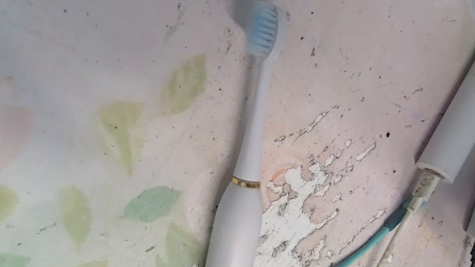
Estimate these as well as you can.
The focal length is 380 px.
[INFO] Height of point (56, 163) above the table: 0mm
